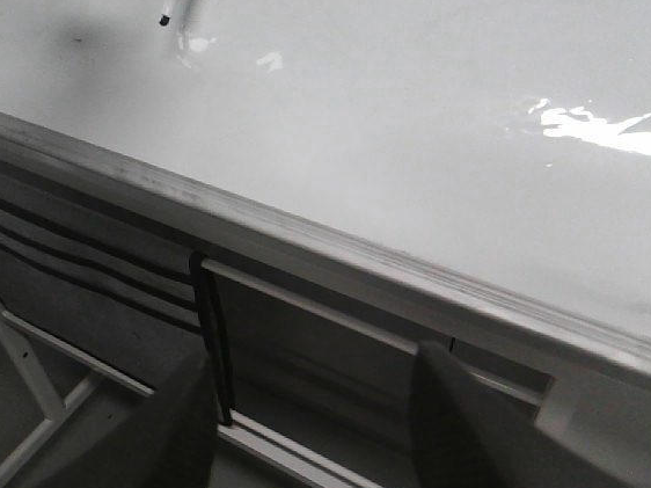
From the camera, how far is the point at (477, 95)? Round it. Don't use digits.
Thirteen inches.
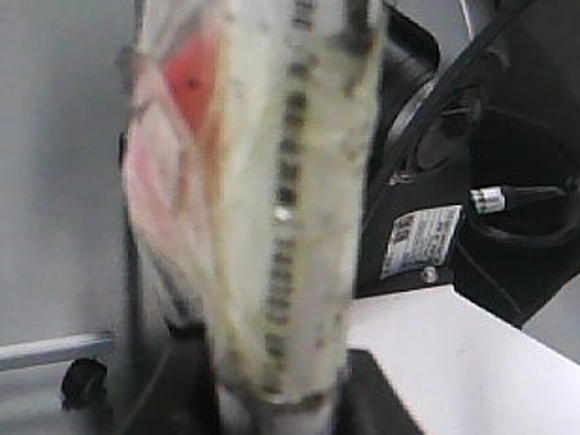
From the camera, how far is the point at (38, 91)? Round it. Don't use digits.
Sixty-eight inches.
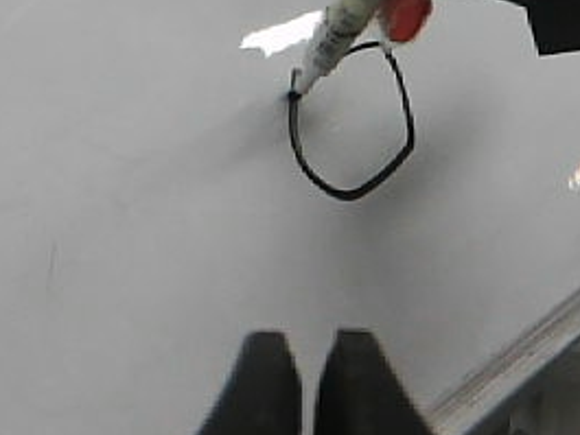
From the camera, how far is the point at (7, 234)? Round it. Don't use digits.
Fourteen inches.
